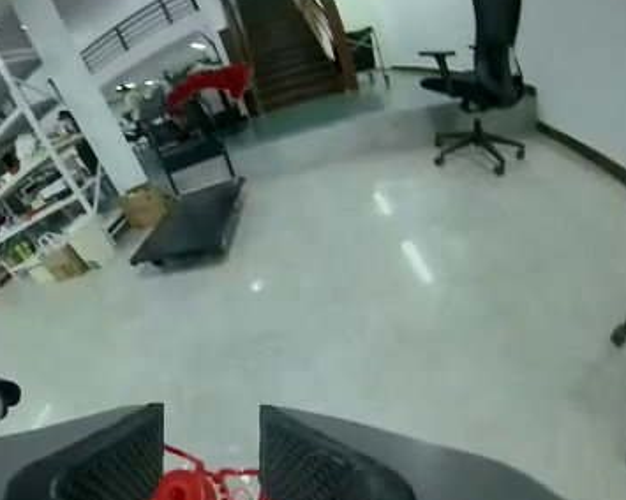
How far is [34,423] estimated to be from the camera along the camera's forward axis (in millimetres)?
593

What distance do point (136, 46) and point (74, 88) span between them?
641.2 centimetres

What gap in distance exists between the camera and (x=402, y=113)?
2.054m

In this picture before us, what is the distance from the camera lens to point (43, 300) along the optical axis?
56.64 inches

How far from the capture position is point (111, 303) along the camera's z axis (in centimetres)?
123.9

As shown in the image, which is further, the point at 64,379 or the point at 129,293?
the point at 129,293

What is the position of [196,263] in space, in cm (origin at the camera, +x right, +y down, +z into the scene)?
(-65.2, 6.9, 141.6)

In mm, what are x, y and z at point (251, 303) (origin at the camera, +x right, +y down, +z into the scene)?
(-250, 226, 1088)

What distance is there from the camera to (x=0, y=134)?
1104 mm

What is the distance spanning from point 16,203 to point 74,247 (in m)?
2.553

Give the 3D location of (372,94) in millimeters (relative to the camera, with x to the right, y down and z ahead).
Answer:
(747, -1707, 2946)

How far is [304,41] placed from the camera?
4130 mm

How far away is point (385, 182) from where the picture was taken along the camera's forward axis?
1.759 m

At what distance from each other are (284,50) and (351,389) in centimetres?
510.3

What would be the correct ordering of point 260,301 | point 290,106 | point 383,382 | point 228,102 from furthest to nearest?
point 290,106 > point 228,102 > point 260,301 > point 383,382

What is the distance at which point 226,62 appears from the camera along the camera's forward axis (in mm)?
3098

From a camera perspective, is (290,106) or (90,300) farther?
(290,106)

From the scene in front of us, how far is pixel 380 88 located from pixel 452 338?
10.413 feet

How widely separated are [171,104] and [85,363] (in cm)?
277.9

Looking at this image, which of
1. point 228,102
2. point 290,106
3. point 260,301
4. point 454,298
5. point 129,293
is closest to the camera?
point 454,298

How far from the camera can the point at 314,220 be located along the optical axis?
5.048 feet

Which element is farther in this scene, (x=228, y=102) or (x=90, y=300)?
(x=228, y=102)

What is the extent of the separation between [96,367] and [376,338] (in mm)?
1198
